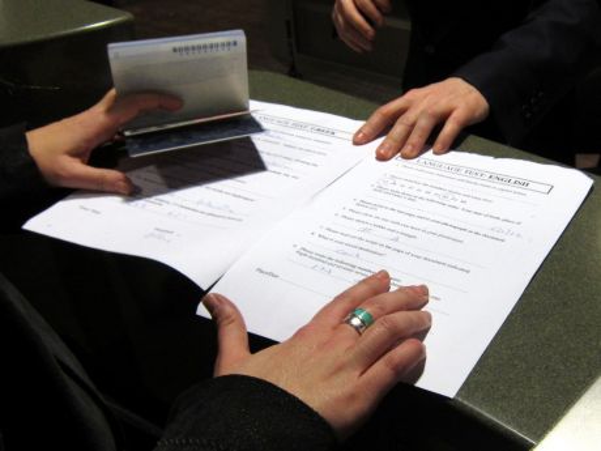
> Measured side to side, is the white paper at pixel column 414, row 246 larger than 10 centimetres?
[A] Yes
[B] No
A
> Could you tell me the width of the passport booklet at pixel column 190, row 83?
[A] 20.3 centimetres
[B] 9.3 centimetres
B
